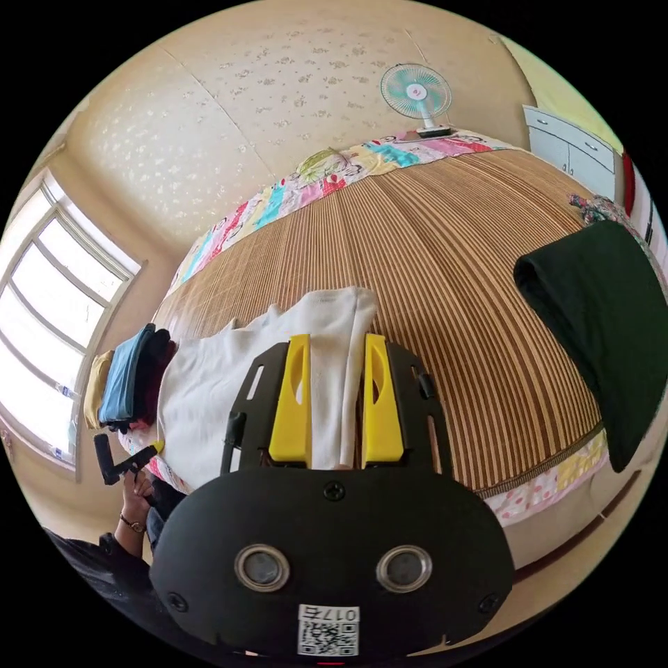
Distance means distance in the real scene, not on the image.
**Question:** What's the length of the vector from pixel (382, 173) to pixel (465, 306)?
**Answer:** 26.8 inches

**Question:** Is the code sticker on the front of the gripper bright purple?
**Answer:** No, it's black and white.

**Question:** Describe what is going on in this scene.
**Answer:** A gripper with a pair of jaws is held over a bed where clothes are laid out, as if for folding. A pale garment lies under the jaws, a small stack of folded clothes sits to the left, and a dark one hangs over the right side. A window, a fan and a cabinet are around the bed, and a person's hand holding another tool is visible at the lower left.

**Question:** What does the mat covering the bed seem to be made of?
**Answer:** It looks like it's made of thin strips of bamboo or a similar wood.

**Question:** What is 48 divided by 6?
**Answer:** 48 divided by 6 is 8.

